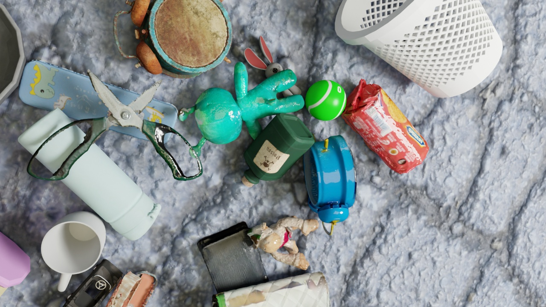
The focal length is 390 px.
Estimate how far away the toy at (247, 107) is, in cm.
58.5
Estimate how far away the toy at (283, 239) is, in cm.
63.1
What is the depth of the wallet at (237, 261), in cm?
64.5
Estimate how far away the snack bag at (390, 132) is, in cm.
66.0
